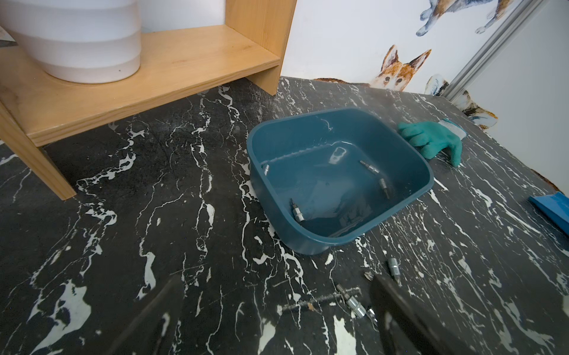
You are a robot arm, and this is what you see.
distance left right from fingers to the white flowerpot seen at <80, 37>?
173 mm left
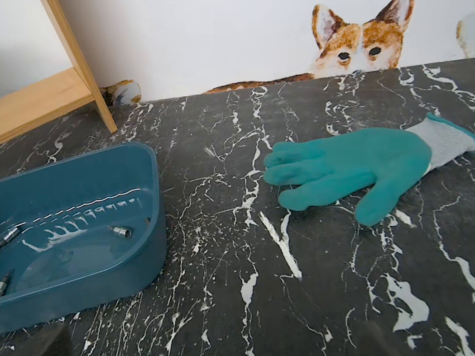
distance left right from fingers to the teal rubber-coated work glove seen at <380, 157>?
177 mm right
